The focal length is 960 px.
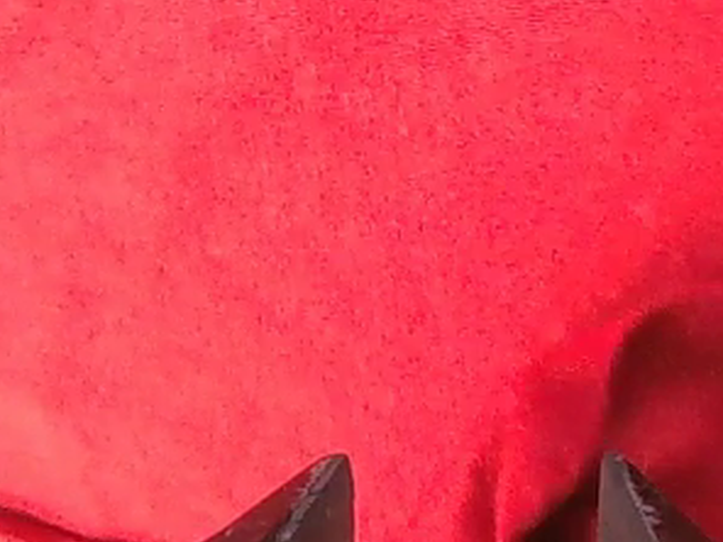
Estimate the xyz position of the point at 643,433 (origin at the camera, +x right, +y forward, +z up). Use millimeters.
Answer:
(47, 156, -27)

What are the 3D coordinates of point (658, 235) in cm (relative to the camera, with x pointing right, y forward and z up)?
(4.8, 15.3, 0.6)

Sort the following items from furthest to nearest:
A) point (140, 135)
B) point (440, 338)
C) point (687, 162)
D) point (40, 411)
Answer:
point (40, 411) > point (140, 135) > point (440, 338) > point (687, 162)

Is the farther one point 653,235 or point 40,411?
point 40,411

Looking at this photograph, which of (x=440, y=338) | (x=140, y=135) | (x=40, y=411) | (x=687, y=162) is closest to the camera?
(x=687, y=162)

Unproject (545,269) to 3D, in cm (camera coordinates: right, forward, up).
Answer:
(3.2, 16.5, 0.0)

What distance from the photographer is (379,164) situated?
0.580 ft

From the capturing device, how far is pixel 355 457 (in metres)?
0.200

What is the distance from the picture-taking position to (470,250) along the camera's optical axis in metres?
0.172

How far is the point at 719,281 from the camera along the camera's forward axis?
0.488 ft

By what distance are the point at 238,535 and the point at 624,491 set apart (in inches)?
1.95

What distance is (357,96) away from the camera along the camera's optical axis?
0.175 meters

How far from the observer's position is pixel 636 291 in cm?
15.7

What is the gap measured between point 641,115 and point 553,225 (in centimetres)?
2.4

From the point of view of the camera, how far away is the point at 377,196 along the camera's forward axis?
17.9cm

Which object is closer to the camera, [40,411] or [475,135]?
[475,135]

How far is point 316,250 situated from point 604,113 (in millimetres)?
64

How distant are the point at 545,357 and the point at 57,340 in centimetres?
12.2

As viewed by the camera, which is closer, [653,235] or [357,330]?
[653,235]

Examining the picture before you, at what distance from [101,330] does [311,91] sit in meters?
0.082

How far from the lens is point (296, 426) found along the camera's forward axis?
0.675 ft

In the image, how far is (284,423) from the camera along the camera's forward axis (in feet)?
0.679
